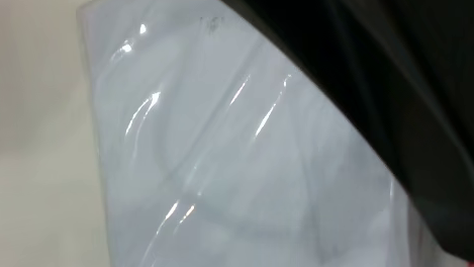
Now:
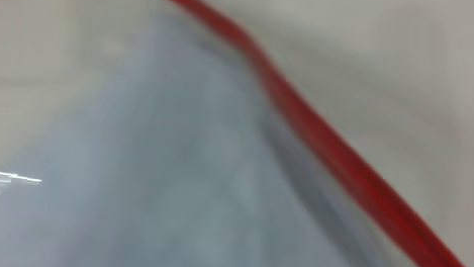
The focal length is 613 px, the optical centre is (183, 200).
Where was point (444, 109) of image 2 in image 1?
out of view
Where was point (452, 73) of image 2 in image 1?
out of view
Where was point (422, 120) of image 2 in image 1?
out of view
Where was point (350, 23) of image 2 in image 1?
out of view
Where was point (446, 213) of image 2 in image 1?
out of view
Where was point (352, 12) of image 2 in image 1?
out of view
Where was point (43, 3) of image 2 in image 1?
out of view
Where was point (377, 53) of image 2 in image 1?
out of view
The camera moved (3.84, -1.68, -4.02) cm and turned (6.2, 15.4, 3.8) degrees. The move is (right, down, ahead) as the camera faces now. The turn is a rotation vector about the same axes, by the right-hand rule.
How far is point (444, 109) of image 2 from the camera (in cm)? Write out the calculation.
In image 1: out of view, so can't triangulate
Depth by eye ≈ 32.1 cm
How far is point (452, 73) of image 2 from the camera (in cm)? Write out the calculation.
In image 1: out of view, so can't triangulate
Depth by eye ≈ 32.7 cm
